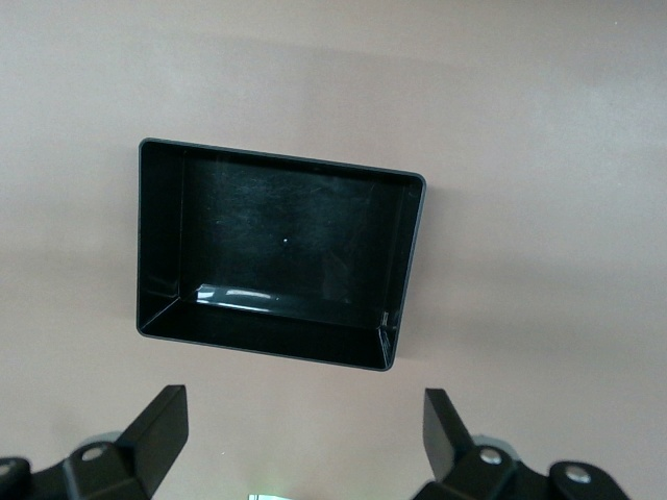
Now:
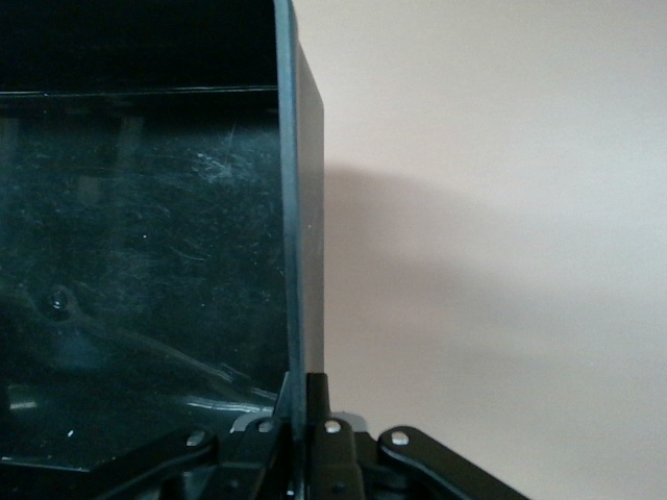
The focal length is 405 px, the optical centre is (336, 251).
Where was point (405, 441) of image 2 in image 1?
on the gripper
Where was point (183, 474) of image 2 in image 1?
on the gripper
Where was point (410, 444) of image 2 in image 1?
on the gripper
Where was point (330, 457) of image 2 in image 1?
on the gripper
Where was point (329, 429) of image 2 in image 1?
on the gripper
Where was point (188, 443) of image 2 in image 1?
on the gripper
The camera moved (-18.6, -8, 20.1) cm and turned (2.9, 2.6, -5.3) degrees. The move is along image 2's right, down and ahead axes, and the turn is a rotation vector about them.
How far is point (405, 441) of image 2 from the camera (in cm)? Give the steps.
In image 1: it moves with the camera, so can't triangulate
Depth ≈ 10.9 cm
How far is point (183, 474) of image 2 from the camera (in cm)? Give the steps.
In image 1: it moves with the camera, so can't triangulate
Depth ≈ 10.2 cm
